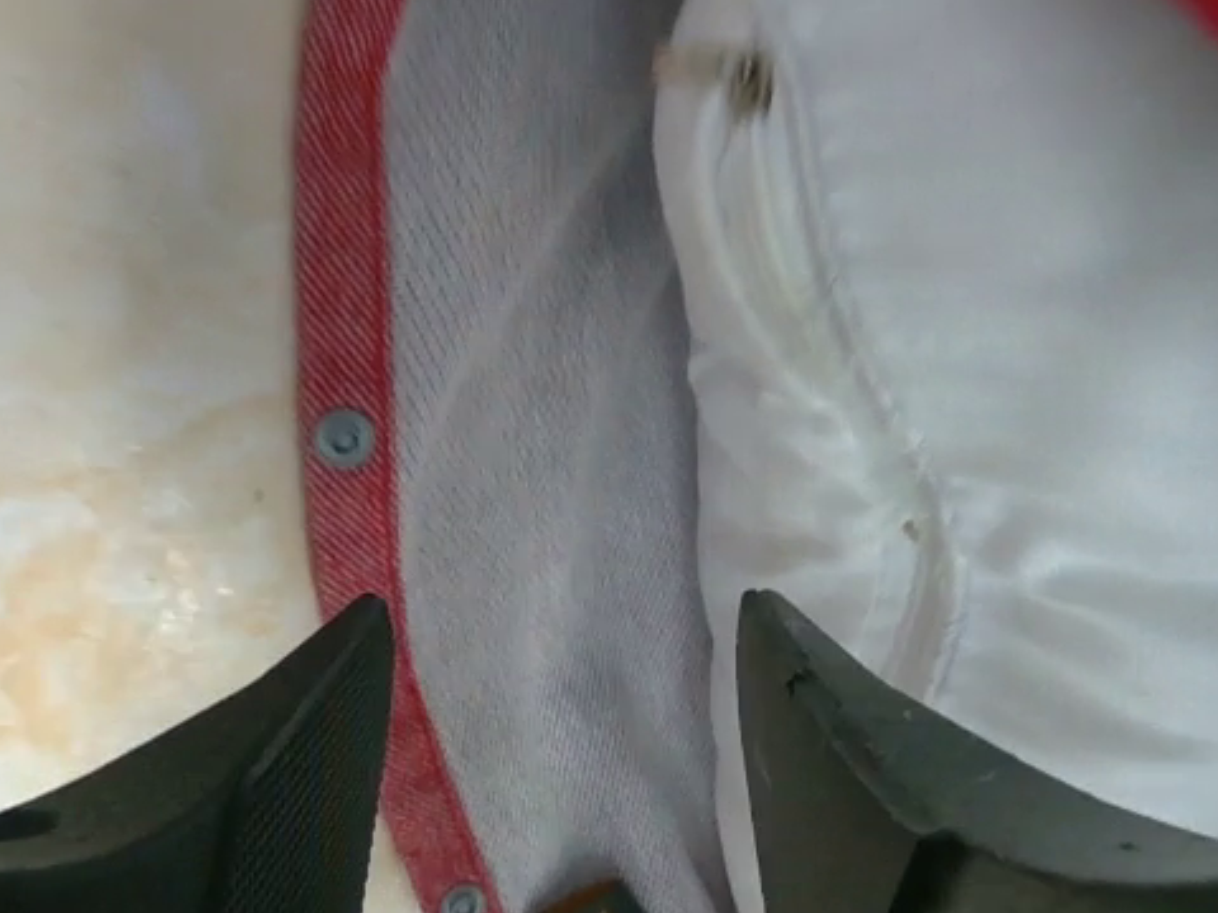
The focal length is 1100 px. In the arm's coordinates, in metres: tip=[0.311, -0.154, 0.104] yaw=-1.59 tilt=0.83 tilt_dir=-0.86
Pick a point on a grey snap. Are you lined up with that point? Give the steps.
Grey snap: pixel (343, 427)
Where the gripper would land if lowered straight down: (273, 449)
Error right in the picture ≈ 0.014 m
Error up in the picture ≈ 0.002 m
Picture right, in the arm's axes = (cos(yaw), sin(yaw)) = (cos(-1.59), sin(-1.59)) = (-0.019, -1.000)
Picture up, in the arm's axes = (-sin(yaw), cos(yaw)) = (1.000, -0.019)
Move = error right * picture right + error up * picture up = 0.014 * (-0.019, -1.000) + 0.002 * (1.000, -0.019) = (0.002, -0.014) m
Target = tip + move = (0.311, -0.154) + (0.002, -0.014) = (0.313, -0.168) m
Length of the move = sqrt(0.002^2 + (-0.014)^2) = 0.014 m
Lined up (within 0.02 m)? 0.014 < 0.02, so yes
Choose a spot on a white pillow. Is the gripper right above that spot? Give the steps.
White pillow: pixel (1163, 457)
Where the gripper would land if lowered straight down: (273, 449)
Error right in the picture ≈ 0.143 m
Error up in the picture ≈ -0.003 m
Picture right, in the arm's axes = (cos(yaw), sin(yaw)) = (cos(-1.59), sin(-1.59)) = (-0.019, -1.000)
Picture up, in the arm's axes = (-sin(yaw), cos(yaw)) = (1.000, -0.019)
Move = error right * picture right + error up * picture up = 0.143 * (-0.019, -1.000) + (-0.003) * (1.000, -0.019) = (-0.006, -0.143) m
Target = tip + move = (0.311, -0.154) + (-0.006, -0.143) = (0.305, -0.297) m
Length of the move = sqrt((-0.006)^2 + (-0.143)^2) = 0.143 m
Lined up (within 0.02 m)? 0.143 >= 0.02, so no
